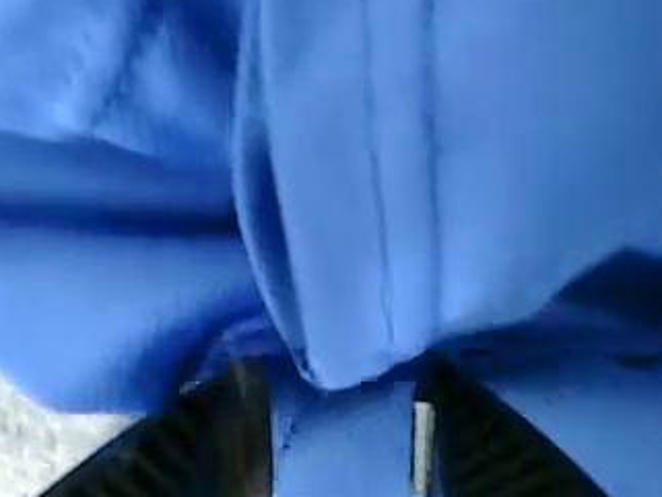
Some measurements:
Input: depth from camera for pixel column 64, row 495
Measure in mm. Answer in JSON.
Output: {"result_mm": 100}
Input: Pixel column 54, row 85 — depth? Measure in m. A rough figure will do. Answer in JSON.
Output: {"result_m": 0.11}
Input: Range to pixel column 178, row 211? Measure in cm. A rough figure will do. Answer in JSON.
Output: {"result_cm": 13}
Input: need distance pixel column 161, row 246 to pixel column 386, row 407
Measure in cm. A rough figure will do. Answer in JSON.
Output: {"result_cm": 4}
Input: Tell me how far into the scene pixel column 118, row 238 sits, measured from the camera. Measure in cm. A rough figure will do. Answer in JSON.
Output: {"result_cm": 13}
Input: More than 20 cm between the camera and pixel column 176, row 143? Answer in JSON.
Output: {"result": false}
